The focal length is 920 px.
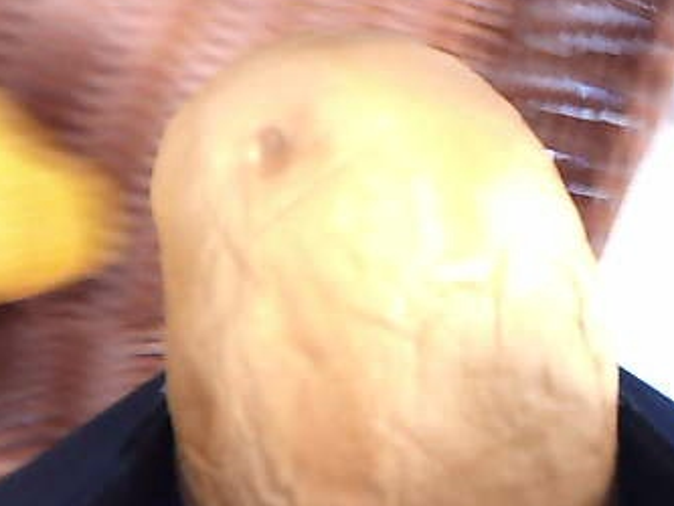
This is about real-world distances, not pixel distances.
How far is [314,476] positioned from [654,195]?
37.1 centimetres

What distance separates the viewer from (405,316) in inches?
3.47

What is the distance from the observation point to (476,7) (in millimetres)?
309

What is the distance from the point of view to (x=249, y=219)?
0.093m

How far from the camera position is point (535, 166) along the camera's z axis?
10.0 cm

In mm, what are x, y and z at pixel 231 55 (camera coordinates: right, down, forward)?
(-31, -59, 274)

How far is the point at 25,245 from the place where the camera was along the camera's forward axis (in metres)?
0.230

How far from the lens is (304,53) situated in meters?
0.101

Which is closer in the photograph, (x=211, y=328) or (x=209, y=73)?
(x=211, y=328)

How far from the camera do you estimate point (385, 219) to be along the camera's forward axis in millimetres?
89

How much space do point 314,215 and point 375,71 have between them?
0.019m

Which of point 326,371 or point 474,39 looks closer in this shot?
point 326,371

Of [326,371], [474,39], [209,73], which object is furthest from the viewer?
[474,39]

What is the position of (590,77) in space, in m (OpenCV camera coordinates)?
(0.082, -0.057, 0.290)

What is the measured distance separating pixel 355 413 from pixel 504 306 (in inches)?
0.71

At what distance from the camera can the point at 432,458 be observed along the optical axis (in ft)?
0.296

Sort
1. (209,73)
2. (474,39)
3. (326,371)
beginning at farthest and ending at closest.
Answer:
(474,39) > (209,73) > (326,371)

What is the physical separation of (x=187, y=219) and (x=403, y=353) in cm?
2.7

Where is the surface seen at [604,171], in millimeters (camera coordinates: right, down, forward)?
(82, -25, 278)

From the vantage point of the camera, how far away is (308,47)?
0.337 ft

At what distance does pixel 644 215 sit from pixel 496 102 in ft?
1.116
